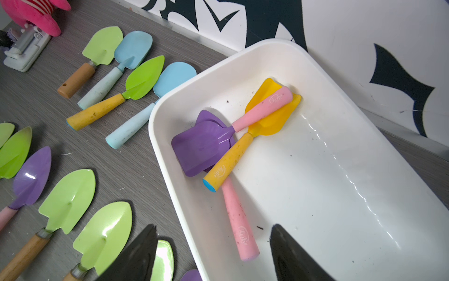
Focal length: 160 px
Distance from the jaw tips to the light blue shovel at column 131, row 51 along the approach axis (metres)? Approx. 0.326 m.
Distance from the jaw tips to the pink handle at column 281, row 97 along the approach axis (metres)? Approx. 0.174 m.
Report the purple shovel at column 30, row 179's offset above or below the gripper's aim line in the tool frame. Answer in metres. 0.101 m down.
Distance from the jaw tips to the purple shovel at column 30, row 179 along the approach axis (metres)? Approx. 0.165 m.
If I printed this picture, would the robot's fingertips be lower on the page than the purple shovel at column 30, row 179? Yes.
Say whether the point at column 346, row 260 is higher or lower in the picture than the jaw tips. Lower.
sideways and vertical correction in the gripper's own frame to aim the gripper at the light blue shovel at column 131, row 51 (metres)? 0.189 m left / 0.099 m up.
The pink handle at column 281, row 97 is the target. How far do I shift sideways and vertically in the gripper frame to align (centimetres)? 9.5 cm right / 3.7 cm up.
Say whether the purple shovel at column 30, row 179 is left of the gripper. Yes.
